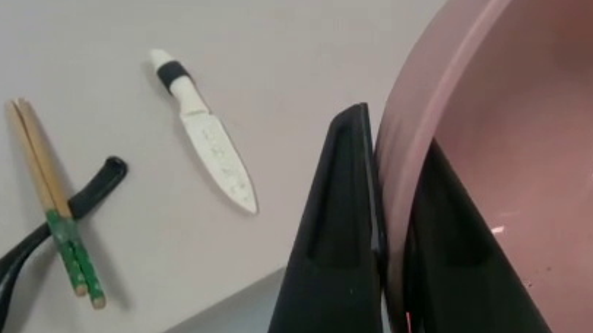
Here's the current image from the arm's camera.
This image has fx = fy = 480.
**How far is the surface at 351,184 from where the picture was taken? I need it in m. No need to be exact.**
0.09 m

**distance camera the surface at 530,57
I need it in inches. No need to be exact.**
5 in

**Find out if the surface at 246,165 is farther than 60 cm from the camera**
no

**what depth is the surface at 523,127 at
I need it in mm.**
139 mm

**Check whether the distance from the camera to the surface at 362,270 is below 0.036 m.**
no

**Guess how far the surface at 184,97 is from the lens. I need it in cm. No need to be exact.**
44 cm

